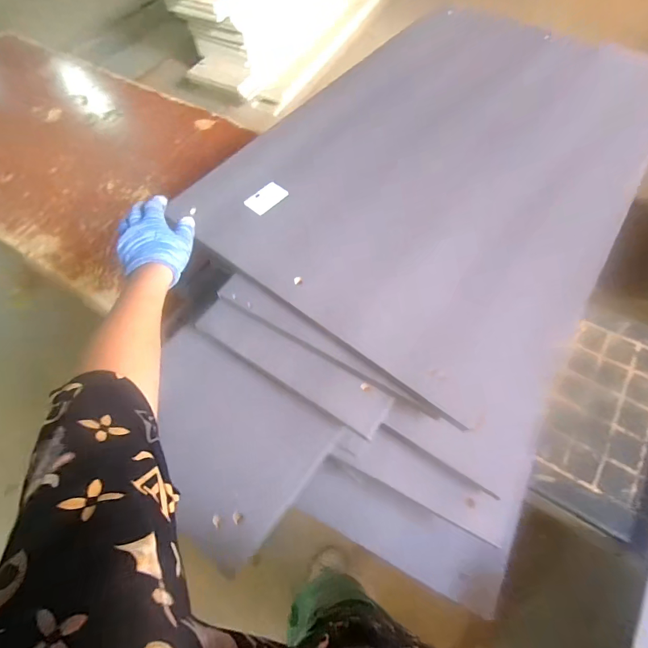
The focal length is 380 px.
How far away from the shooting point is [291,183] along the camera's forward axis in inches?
24.46

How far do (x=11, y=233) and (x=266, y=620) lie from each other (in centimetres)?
139.0

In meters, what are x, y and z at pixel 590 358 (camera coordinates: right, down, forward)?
(0.493, 0.065, 0.705)

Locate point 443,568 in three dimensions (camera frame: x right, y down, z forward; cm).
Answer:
(18.2, 37.2, 58.1)

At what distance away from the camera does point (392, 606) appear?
1101mm

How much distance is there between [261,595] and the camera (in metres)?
1.23

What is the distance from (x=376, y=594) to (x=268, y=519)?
36.35 inches

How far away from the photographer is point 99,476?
24.5cm

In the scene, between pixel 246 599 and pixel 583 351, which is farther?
pixel 246 599

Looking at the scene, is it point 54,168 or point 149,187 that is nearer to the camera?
point 149,187

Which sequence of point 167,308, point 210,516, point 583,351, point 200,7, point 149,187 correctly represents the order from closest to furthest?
point 210,516, point 167,308, point 583,351, point 149,187, point 200,7

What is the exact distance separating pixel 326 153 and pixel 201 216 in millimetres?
236

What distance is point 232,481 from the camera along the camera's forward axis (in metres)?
0.46

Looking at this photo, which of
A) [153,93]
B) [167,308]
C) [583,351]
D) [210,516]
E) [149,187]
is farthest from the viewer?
[153,93]

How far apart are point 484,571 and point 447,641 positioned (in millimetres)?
732

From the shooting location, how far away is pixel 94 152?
1.21 metres

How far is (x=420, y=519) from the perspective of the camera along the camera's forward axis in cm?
60.9

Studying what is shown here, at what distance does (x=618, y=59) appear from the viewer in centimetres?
69.2

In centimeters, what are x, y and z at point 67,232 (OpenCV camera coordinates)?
(-70.7, -25.3, 105.4)

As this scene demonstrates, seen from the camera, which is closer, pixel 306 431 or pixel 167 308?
pixel 306 431

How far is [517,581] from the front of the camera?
1160 mm

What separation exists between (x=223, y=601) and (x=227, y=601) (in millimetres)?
14

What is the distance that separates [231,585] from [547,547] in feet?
3.22
